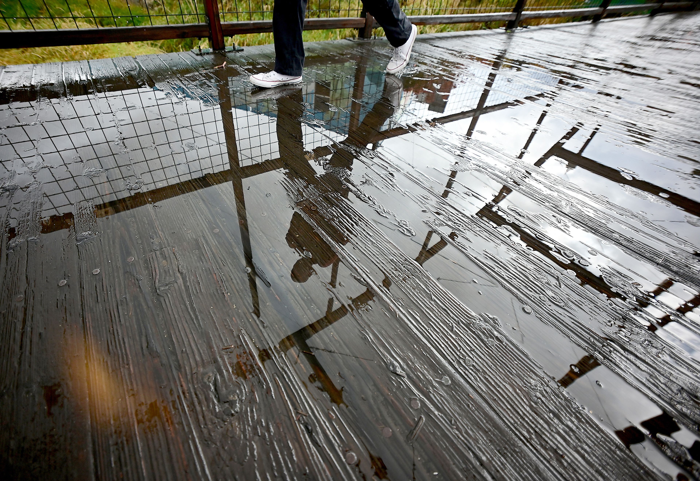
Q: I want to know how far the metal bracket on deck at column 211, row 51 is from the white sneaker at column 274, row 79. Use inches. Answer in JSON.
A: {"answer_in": 28.3}
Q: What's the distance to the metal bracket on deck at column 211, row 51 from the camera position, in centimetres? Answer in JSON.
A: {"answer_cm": 224.7}
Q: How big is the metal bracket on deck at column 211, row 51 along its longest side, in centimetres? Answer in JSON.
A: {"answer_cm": 30.9}
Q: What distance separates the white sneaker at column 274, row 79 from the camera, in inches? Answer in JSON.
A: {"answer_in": 72.1}
